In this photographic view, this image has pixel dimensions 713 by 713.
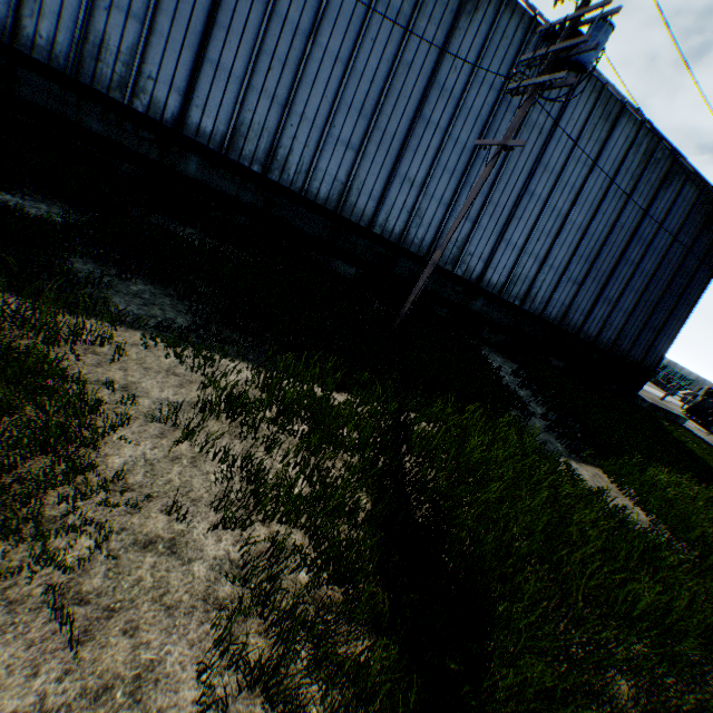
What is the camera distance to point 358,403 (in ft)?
21.4

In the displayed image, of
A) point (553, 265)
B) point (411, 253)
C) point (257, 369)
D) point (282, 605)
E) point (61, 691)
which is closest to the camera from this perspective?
point (61, 691)

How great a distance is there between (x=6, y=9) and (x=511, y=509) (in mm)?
17266

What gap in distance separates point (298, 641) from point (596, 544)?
538 centimetres

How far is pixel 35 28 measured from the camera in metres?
9.88

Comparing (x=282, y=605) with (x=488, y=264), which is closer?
(x=282, y=605)

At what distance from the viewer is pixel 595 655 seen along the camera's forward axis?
13.1 ft

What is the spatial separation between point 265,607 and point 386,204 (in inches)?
548

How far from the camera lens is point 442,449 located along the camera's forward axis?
6039 millimetres

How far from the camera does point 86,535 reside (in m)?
2.97

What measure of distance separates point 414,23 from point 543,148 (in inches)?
281

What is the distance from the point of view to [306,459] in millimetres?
4941

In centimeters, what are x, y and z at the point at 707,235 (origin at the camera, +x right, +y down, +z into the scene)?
(1949, -670, 1977)

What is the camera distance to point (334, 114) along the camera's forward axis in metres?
12.6

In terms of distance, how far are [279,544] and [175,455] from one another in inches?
60.5

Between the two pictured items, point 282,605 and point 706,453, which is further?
point 706,453

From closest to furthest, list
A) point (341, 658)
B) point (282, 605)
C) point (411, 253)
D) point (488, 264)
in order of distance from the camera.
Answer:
point (341, 658) < point (282, 605) < point (411, 253) < point (488, 264)

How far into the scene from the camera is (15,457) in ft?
9.96

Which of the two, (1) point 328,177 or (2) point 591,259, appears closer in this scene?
(1) point 328,177

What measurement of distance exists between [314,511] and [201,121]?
42.3 ft

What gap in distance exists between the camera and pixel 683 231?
1914cm

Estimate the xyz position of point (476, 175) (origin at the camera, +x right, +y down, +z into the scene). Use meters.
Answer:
(4.99, -7.54, 14.85)

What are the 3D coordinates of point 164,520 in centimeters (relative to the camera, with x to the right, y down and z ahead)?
(-181, 155, 337)
